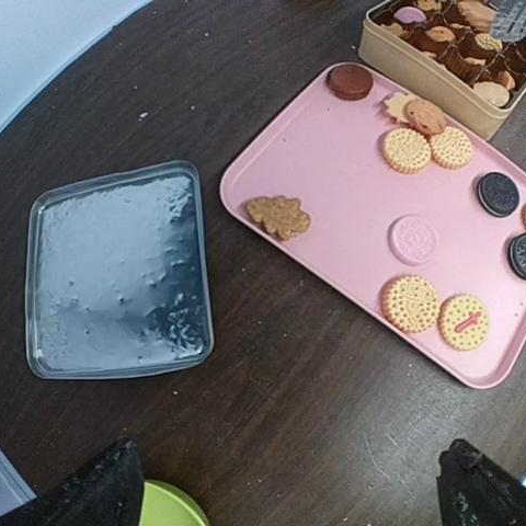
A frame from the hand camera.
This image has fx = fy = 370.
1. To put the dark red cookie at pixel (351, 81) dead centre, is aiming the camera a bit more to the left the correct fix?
No
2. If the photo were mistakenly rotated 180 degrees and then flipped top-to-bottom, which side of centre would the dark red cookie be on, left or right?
Left
